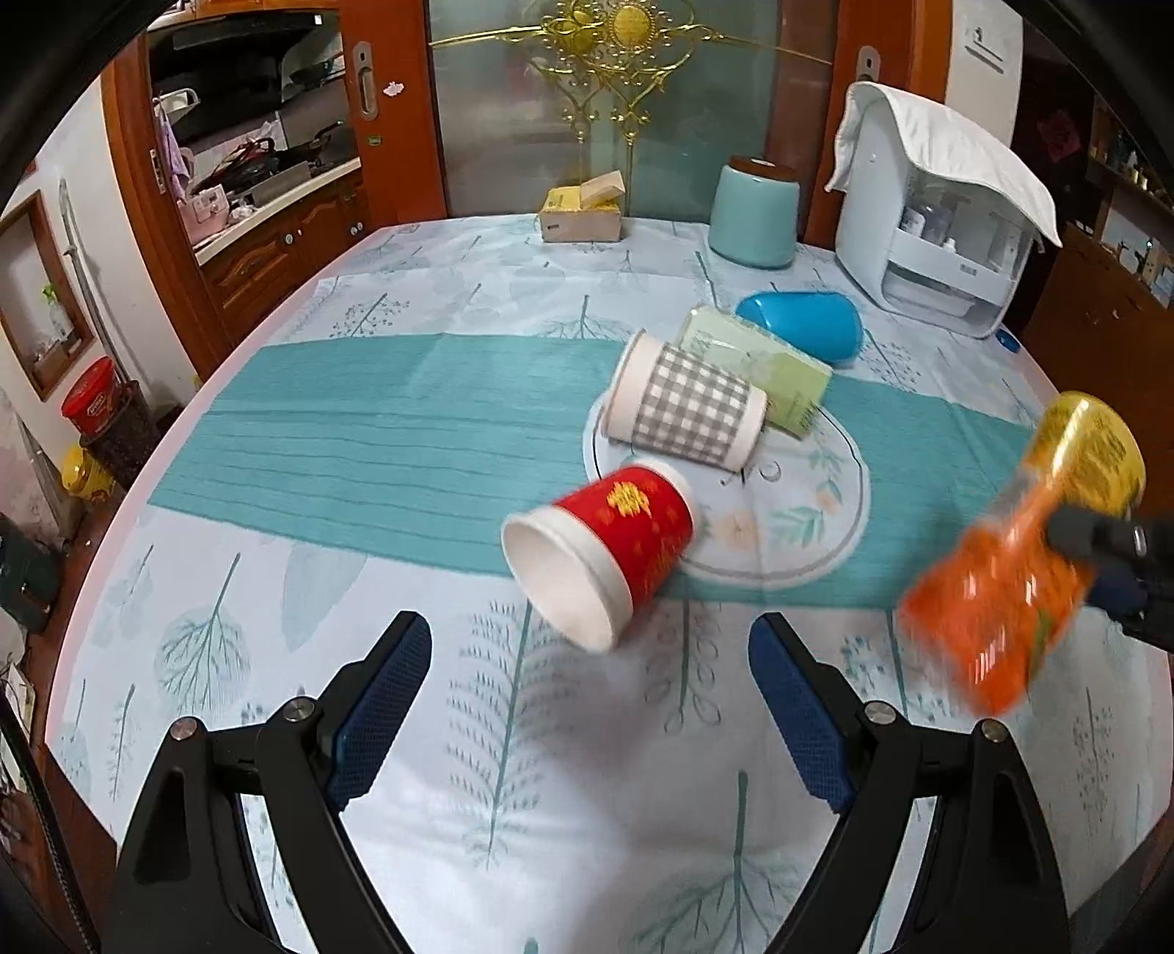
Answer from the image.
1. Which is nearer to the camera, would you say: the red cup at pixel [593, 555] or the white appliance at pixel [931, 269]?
red cup
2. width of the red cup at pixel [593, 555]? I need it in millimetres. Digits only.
57
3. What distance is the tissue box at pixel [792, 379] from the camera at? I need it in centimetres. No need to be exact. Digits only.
26
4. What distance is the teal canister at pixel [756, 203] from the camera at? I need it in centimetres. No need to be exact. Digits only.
42
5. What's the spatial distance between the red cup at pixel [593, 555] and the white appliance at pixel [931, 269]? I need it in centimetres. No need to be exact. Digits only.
54
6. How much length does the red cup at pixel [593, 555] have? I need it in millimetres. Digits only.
91
